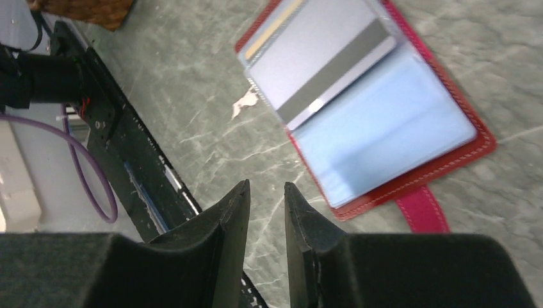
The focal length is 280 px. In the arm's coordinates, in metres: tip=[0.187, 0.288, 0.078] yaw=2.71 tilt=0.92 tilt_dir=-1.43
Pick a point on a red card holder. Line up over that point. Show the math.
Red card holder: pixel (479, 147)
Where the gripper would land: (316, 170)
Gap right in the image ≈ 0.092 m
Gap up in the image ≈ 0.022 m
Image right, in the arm's axes = (cos(yaw), sin(yaw)) = (cos(2.71), sin(2.71)) = (-0.908, 0.418)
Image up, in the arm's axes = (-sin(yaw), cos(yaw)) = (-0.418, -0.908)
Move = gap right × image right + gap up × image up = 0.092 × (-0.908, 0.418) + 0.022 × (-0.418, -0.908) = (-0.093, 0.018) m
New position = tip + move = (0.187, 0.288) + (-0.093, 0.018) = (0.094, 0.306) m
Distance to move = √((-0.093)² + 0.018²) = 0.095 m
Lined up before the move (within 0.02 m)? 0.095 ≥ 0.02, so no
